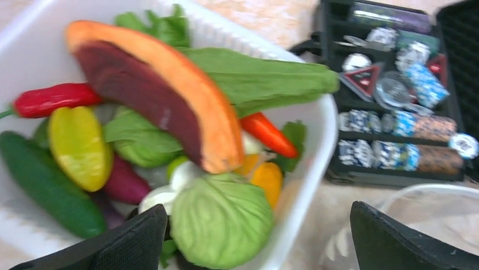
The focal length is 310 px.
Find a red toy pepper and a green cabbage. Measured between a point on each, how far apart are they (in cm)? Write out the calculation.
Red toy pepper: pixel (36, 102), depth: about 32.5 cm
Green cabbage: pixel (223, 215), depth: about 26.5 cm
Gap in the image plane: about 23.7 cm
Depth gap = 32.5 - 26.5 = 6.0 cm
Distance = sqrt(gap in the image plane^2 + depth gap^2) = sqrt(23.7^2 + 6.0^2) = 24.4 cm
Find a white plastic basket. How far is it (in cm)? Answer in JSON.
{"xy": [23, 63], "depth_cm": 31.8}
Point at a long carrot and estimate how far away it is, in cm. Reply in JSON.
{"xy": [256, 125], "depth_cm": 37.3}
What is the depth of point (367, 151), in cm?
42.6
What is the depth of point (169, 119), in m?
0.304
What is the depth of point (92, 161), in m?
0.320
